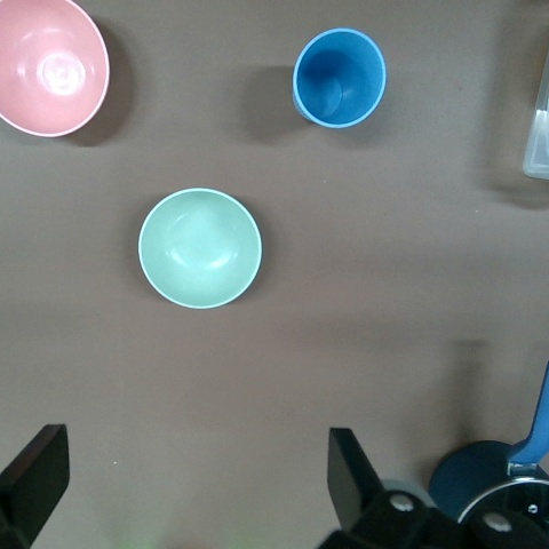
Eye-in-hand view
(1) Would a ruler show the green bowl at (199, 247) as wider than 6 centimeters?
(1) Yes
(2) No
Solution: (1) Yes
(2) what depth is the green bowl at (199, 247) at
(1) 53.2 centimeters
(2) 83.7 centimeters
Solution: (1) 53.2 centimeters
